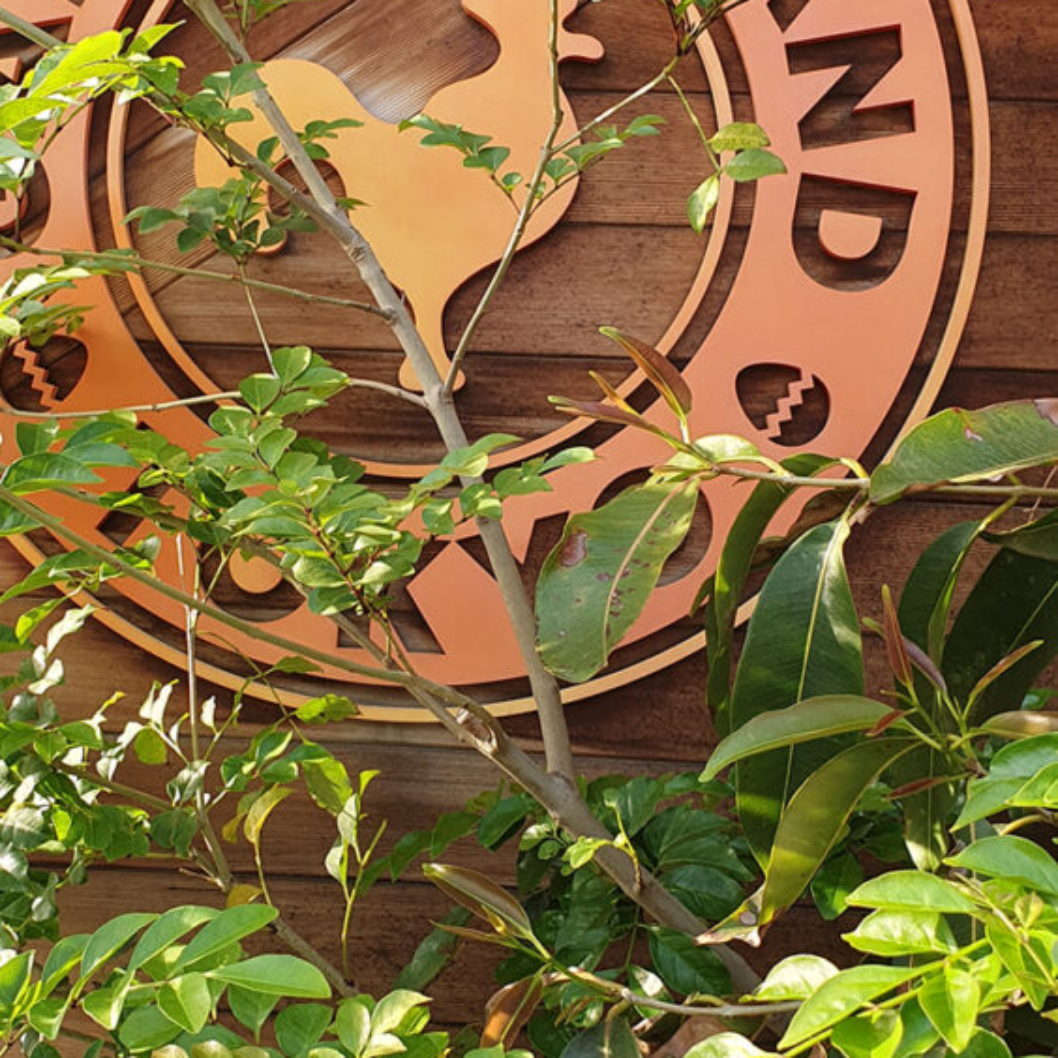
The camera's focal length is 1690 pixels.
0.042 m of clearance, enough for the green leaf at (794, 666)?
nope

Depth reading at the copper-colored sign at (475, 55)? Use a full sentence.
Judging by eye, the copper-colored sign at (475, 55) is 1.60 m from the camera.

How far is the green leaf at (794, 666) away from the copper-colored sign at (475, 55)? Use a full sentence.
The Euclidean distance from the green leaf at (794, 666) to the copper-colored sign at (475, 55) measures 0.76 m.

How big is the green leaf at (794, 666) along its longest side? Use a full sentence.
At its longest, the green leaf at (794, 666) measures roughly 0.21 m.

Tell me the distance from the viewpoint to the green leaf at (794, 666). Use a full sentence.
The camera is separated from the green leaf at (794, 666) by 1.03 m.

